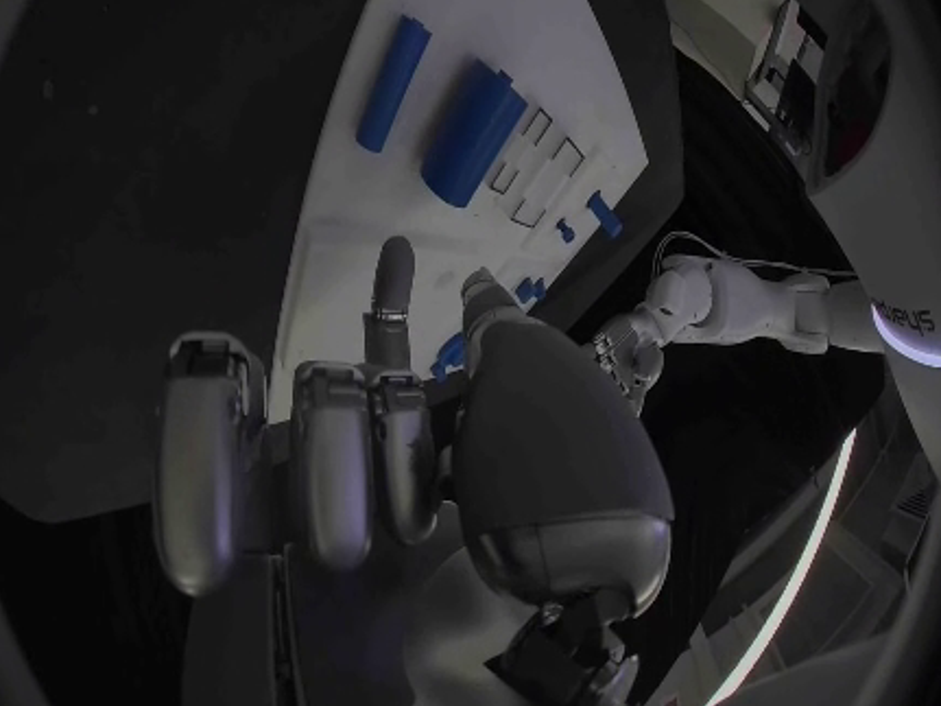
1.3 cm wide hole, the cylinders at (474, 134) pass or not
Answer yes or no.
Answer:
No.
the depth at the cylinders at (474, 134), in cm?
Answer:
13.2 cm from the camera.
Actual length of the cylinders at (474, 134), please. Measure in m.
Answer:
0.061 m, roughly.
